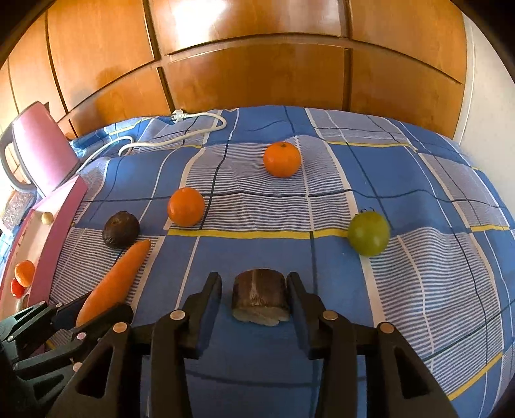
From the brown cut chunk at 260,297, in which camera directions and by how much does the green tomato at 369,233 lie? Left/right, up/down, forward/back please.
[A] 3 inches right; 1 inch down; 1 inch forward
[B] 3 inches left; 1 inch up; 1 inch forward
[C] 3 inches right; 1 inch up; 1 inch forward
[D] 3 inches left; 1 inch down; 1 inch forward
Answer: [C]
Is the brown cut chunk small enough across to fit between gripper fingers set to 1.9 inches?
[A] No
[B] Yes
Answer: [B]
